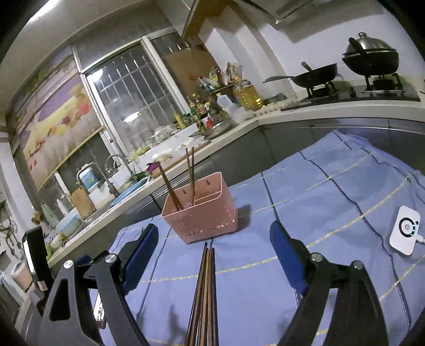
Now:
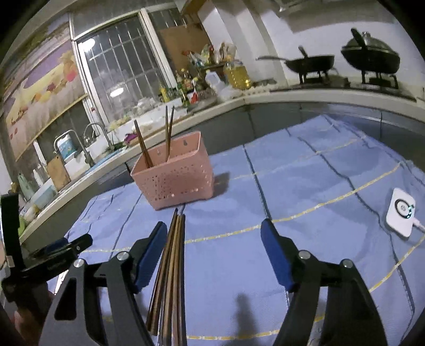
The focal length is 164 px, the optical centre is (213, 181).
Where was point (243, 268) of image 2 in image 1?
[265, 293]
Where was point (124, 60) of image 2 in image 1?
[135, 90]
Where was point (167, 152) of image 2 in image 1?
[192, 192]
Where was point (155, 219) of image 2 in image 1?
[187, 252]
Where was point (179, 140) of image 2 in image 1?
[202, 180]
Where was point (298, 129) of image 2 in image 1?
[311, 150]
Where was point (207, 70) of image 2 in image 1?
[218, 93]
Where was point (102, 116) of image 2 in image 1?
[121, 147]
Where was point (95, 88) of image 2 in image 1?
[110, 119]
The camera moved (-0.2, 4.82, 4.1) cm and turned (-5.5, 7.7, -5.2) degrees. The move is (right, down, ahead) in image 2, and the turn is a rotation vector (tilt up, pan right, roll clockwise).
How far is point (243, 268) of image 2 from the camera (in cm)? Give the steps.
In image 1: (265, 293)
Lens distortion: too large to triangulate
Estimated depth ≈ 19.1 cm
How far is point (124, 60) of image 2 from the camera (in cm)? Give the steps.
In image 1: (135, 90)
Lens distortion: too large to triangulate
Estimated depth ≈ 106.1 cm
